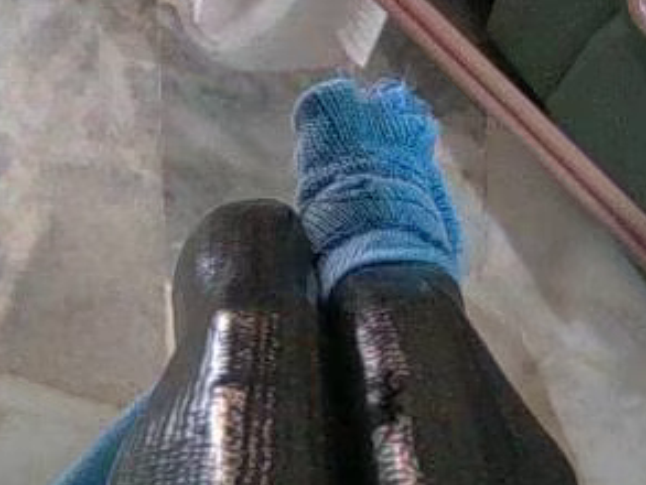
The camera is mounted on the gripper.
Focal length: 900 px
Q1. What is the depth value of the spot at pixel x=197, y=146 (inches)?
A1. 39.7 in

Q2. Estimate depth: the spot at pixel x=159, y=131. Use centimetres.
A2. 99.9 cm

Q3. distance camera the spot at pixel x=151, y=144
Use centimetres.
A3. 98.2 cm

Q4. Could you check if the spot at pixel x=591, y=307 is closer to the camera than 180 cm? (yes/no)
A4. yes

